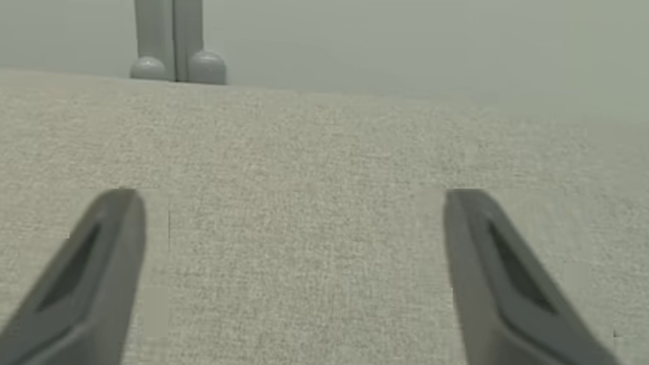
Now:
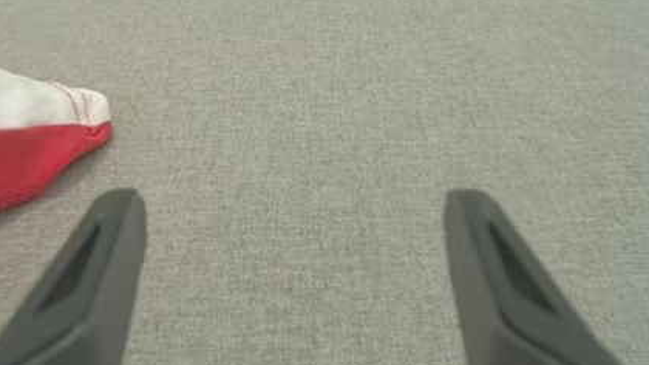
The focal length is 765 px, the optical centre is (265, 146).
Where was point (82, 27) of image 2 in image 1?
[124, 138]
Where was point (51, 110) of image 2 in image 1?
hidden
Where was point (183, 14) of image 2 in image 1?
[220, 136]
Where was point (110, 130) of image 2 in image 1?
hidden
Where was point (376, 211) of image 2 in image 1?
out of view
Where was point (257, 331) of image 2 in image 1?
out of view
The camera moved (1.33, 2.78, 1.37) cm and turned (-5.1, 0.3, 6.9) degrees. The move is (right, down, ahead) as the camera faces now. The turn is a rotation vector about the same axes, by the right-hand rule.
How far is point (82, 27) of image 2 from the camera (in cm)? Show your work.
Match in image 1: (124, 138)
Lens distortion: small
Corrected for the turn = (124, 138) rotated by (5.1, -0.3, -6.9) degrees = (115, 87)
Shift in y = 87 - 27 = 60 px
Pixels from centre = 87 - 146 = -59 px
Depth = (focal length × move down - pixels from centre × move ahead) / shift = (765 × 2.78 - (-59) × 1.37) / 60 = (2126.7 - (-80.83)) / 60 = 2207.53 / 60 = 36.8 cm
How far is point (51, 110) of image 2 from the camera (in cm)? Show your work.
Match in image 1: hidden, so can't triangulate
Estimated depth ≈ 25.6 cm
